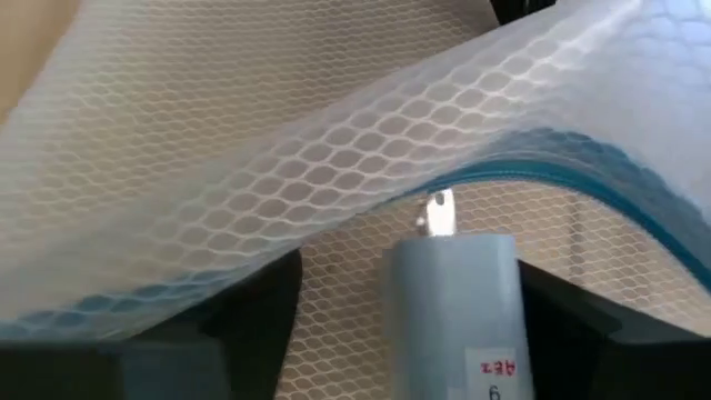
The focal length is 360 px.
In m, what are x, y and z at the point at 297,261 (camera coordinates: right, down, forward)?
(-0.016, 0.016, 0.099)

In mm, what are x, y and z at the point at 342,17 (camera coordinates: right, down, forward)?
(-5, -72, 140)

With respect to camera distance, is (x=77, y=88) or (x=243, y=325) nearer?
(x=243, y=325)

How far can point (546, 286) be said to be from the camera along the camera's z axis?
77 millimetres

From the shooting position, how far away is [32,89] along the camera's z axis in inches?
4.81

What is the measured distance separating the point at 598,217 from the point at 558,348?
75 mm

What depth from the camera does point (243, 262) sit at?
0.074m

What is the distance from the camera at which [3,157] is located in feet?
0.380

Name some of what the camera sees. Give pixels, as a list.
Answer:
- blue tube (458,311)

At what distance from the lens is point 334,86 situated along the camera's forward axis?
0.433 ft

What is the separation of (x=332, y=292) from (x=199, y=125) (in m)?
0.074

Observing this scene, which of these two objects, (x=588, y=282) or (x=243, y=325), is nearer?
(x=243, y=325)

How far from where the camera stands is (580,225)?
4.87 inches

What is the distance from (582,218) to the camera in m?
0.124

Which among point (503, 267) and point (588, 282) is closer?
point (503, 267)

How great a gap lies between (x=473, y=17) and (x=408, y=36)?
0.029 metres

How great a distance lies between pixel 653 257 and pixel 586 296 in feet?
0.246

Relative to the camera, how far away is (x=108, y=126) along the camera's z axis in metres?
0.122
